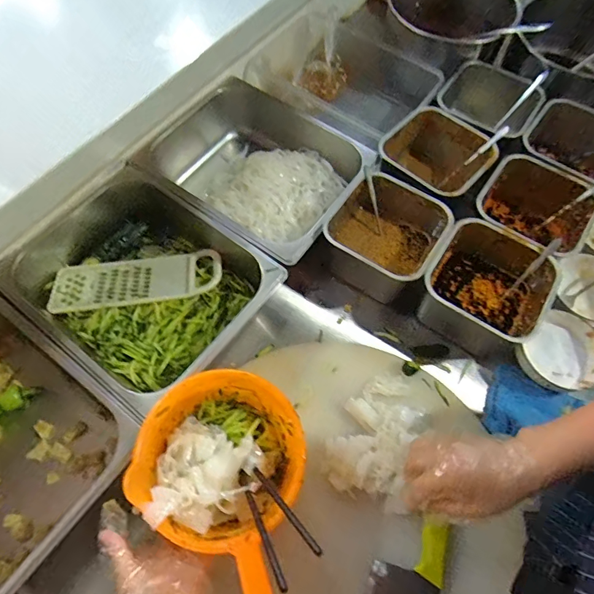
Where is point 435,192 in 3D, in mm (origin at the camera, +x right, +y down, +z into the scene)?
(215, -162, 648)

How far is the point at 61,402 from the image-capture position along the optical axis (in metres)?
0.630

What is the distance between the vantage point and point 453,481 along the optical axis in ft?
1.389

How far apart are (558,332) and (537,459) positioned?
0.290m

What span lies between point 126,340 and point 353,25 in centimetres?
75.8

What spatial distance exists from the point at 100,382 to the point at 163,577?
0.229m

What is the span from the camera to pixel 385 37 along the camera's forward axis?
2.659 ft

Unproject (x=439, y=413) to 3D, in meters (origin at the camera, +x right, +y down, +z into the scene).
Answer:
(0.197, 0.160, 0.586)

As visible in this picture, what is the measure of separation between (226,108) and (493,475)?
0.717 metres

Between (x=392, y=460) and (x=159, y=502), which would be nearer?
(x=159, y=502)

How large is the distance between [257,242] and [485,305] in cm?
35.2

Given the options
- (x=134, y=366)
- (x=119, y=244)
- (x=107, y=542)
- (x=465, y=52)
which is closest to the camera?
(x=107, y=542)

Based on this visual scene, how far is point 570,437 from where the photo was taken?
0.407 m

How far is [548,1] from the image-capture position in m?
0.846

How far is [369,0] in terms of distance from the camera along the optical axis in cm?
100.2

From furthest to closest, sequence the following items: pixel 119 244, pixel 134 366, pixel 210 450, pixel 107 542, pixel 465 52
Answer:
1. pixel 465 52
2. pixel 119 244
3. pixel 134 366
4. pixel 210 450
5. pixel 107 542

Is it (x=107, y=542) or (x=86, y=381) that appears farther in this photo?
(x=86, y=381)

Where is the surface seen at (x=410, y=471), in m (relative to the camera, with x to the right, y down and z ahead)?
(0.126, 0.193, 0.473)

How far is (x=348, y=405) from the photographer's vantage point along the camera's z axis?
593 millimetres

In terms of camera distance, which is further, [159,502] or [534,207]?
[534,207]

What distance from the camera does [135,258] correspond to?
2.306 feet

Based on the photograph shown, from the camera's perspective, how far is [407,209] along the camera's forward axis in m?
0.669

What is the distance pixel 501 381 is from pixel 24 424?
685 mm
